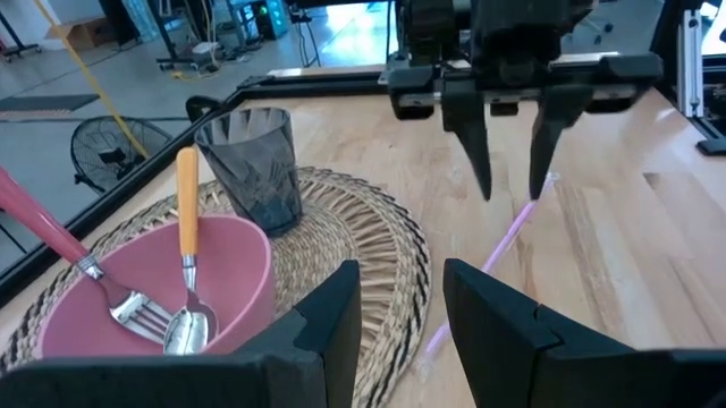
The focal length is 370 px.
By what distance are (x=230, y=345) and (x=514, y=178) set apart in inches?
13.71

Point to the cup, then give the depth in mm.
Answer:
[255,164], 330 mm

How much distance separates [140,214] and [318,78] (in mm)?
430

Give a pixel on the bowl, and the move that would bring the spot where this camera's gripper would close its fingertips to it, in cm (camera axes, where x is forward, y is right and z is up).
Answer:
[171, 285], offset (19.8, -17.4, -4.6)

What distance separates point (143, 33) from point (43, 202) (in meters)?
3.700

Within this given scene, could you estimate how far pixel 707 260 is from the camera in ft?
1.000

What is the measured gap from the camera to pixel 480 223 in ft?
1.229

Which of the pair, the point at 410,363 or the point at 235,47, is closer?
the point at 410,363

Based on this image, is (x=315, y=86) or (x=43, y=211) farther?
(x=315, y=86)

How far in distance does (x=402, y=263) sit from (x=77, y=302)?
0.251 metres

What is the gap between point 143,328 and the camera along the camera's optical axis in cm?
28.1

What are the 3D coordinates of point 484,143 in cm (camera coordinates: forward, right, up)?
(26.8, 8.6, 4.7)

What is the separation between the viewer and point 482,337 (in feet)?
0.259

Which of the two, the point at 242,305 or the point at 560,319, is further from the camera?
the point at 242,305

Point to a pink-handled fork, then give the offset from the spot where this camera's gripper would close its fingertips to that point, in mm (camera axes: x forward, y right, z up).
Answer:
(68, 249), offset (152, -224, -12)

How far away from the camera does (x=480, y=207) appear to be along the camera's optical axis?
39.4 cm

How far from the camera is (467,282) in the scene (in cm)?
8.7

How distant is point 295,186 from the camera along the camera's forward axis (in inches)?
14.83

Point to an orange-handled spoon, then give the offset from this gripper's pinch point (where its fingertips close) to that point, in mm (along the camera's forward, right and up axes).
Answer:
(187, 228), offset (183, -153, 2)

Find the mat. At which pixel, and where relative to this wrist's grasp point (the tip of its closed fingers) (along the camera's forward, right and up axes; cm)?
[363, 228], offset (27.5, -1.3, -0.3)

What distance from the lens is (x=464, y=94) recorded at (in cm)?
26.3

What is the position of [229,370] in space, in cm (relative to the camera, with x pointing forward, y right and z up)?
(3.5, -1.3, -1.6)
